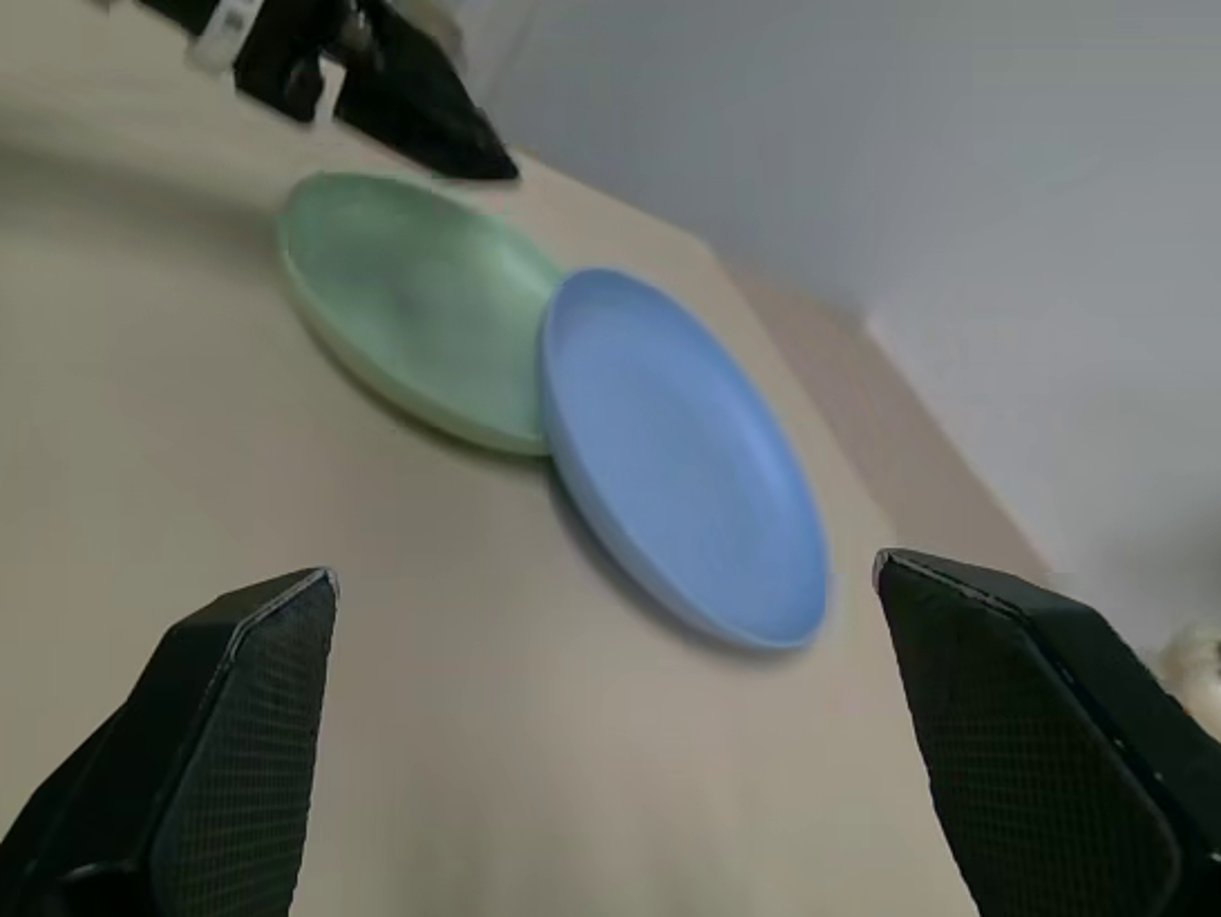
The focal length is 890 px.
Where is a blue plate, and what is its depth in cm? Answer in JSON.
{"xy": [680, 468], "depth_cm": 43.1}
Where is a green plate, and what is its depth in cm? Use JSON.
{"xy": [421, 289], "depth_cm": 42.0}
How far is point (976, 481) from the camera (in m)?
0.717
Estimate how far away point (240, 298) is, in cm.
34.4
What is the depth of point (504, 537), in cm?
33.7
